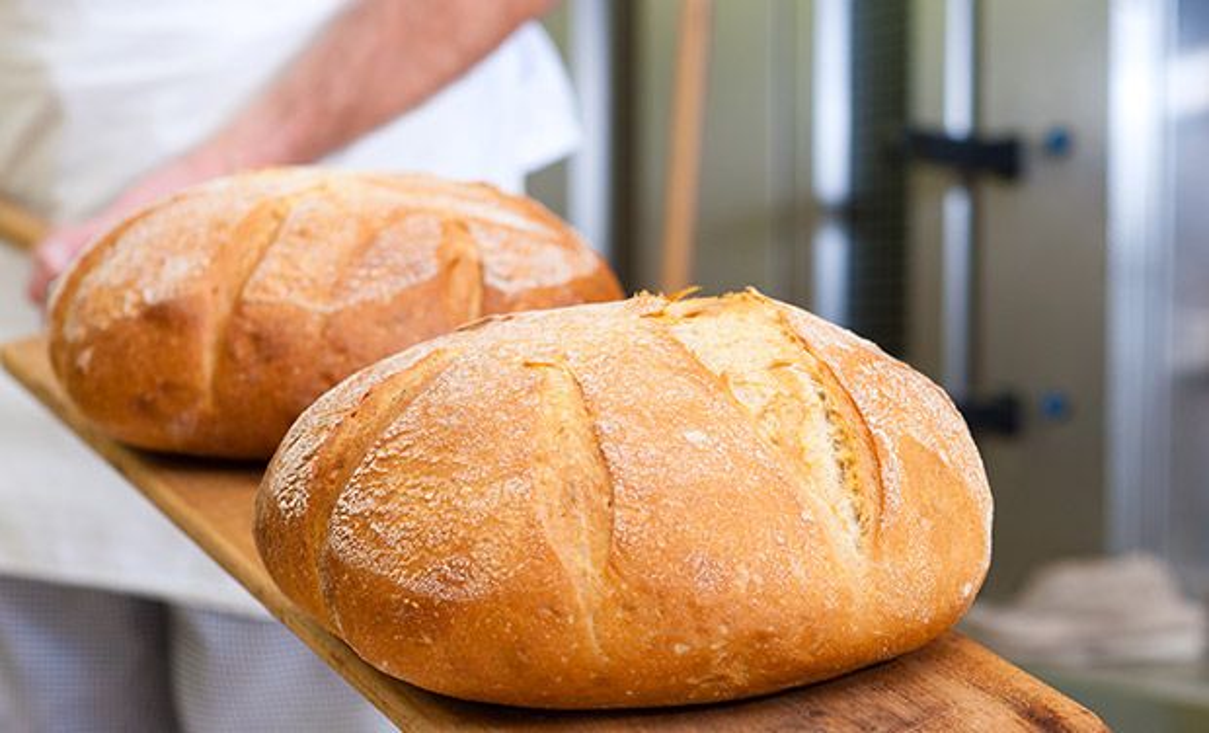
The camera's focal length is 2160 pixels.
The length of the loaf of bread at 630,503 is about 29.3 centimeters.
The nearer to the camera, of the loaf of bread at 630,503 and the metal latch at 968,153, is the loaf of bread.
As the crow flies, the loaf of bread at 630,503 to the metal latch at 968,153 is 118.5 centimeters.
